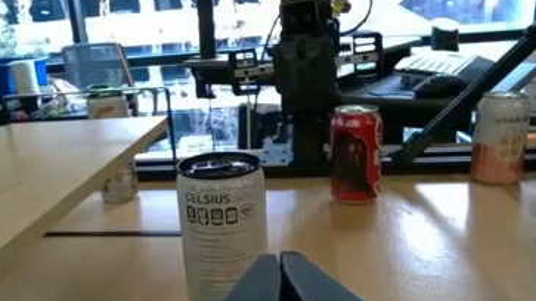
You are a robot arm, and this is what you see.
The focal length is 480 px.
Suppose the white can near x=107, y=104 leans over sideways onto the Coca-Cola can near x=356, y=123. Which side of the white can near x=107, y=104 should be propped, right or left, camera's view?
Right.
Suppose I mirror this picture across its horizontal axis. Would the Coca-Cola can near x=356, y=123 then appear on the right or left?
Right.
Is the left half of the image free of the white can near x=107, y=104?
No.
